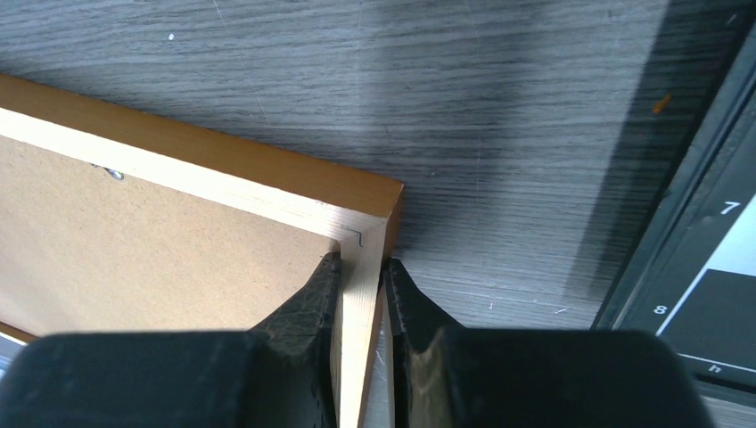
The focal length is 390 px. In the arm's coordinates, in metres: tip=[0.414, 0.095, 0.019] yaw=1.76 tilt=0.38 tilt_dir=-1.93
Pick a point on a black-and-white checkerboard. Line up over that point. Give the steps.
Black-and-white checkerboard: pixel (713, 302)
Going straight down, the gripper lands at: (365, 265)
Offset right in the picture ≈ 0.100 m
Offset up in the picture ≈ 0.030 m, ignoring height (the point only appears below the landing spot because of the viewpoint)
Picture right, in the arm's axes = (cos(yaw), sin(yaw)) = (cos(1.76), sin(1.76)) = (-0.188, 0.982)
Picture up, in the arm's axes = (-sin(yaw), cos(yaw)) = (-0.982, -0.188)
Move = offset right × picture right + offset up × picture up = 0.100 × (-0.188, 0.982) + 0.030 × (-0.982, -0.188) = (-0.048, 0.093) m
Goal = tip + move = (0.414, 0.095) + (-0.048, 0.093) = (0.366, 0.188) m
Length of the move = √((-0.048)² + 0.093²) = 0.105 m
Lined up already (within 0.02 m)? 0.105 ≥ 0.02, so no
